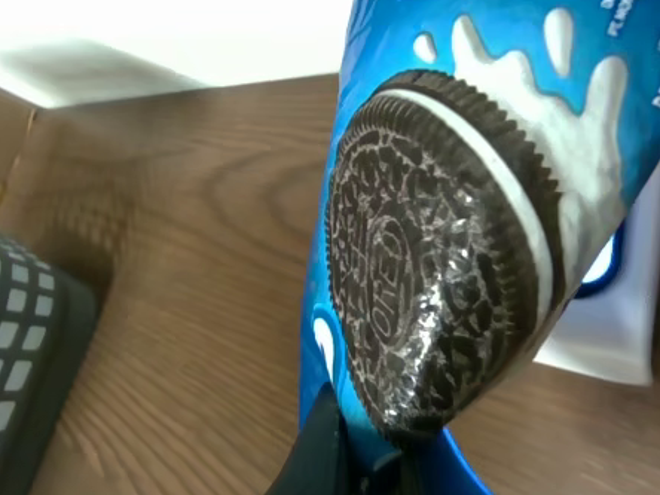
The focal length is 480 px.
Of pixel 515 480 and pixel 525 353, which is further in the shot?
pixel 515 480

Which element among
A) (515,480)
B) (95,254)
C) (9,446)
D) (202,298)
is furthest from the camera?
(95,254)

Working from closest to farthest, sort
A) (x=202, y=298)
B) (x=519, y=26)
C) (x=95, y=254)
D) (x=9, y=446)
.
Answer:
1. (x=519, y=26)
2. (x=202, y=298)
3. (x=9, y=446)
4. (x=95, y=254)

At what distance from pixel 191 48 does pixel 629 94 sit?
16.26 inches

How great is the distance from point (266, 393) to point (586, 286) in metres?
0.22

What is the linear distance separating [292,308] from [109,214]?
0.30 m

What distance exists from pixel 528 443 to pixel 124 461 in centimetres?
31.9

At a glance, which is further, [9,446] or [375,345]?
[9,446]

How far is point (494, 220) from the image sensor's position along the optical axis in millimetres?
54

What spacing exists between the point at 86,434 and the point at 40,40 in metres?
0.39

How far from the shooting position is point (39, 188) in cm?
67.9

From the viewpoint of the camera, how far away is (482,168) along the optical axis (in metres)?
0.06

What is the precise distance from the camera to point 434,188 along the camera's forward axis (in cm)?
6.0

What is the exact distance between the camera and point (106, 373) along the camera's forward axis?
17.40 inches

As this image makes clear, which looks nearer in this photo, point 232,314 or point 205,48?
point 232,314

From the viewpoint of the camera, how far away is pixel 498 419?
0.732 ft

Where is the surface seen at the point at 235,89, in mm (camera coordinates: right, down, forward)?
(-86, -145, 447)

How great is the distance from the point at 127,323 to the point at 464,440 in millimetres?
328

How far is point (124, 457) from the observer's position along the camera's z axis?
0.39 metres

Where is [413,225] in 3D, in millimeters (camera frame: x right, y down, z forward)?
(11, -3, 62)

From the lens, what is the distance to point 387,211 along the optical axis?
2.63 inches

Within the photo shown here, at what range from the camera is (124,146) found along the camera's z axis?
55.5 centimetres

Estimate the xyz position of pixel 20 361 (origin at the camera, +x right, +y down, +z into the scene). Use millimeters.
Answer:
(-263, 97, 426)
